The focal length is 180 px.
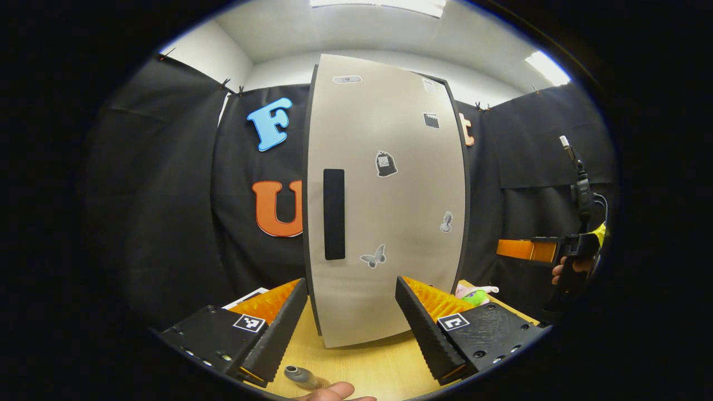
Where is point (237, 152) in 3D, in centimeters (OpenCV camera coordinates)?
(-61.5, -29.2, 75.8)

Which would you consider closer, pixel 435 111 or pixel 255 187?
pixel 435 111

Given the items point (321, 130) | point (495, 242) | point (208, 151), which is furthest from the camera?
point (495, 242)

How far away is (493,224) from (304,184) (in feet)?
3.97

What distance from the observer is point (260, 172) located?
783mm

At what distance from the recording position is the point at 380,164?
339mm

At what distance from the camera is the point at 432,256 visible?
1.186 feet

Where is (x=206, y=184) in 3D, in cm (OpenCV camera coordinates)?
(-73.2, -9.7, 65.6)

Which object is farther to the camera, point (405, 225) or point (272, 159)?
point (272, 159)

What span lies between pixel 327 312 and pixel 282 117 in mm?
988

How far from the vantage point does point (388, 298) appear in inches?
13.79

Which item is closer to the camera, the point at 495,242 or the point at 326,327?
the point at 326,327

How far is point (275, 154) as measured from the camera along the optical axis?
79.9cm

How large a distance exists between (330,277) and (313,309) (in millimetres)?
111

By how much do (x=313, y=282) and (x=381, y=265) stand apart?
149 mm

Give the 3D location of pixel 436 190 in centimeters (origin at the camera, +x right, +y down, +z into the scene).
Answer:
(17.9, -2.7, 35.9)

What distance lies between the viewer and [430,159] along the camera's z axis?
35.6 centimetres

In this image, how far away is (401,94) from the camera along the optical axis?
13.51 inches

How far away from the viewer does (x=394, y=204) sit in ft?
1.13

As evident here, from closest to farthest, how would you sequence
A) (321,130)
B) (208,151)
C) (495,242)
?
(321,130) < (208,151) < (495,242)

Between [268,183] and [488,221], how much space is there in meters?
1.33

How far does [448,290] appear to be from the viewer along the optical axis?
0.37 m

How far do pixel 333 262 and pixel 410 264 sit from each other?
167mm
